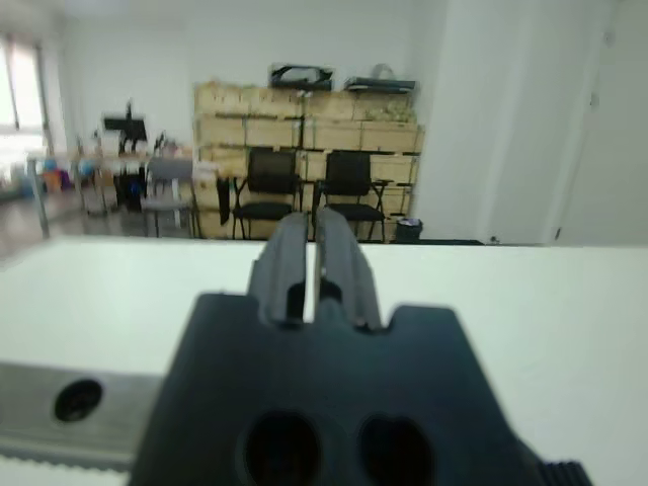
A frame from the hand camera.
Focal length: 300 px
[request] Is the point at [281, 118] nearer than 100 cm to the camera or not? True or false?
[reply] False
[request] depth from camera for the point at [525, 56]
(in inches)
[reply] 90.8 in
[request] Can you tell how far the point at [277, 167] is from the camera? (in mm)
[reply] 2713 mm
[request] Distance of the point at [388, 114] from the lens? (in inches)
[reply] 108.5 in
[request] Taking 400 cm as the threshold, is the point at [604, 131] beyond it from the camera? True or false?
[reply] False
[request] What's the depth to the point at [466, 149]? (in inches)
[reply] 103.4 in
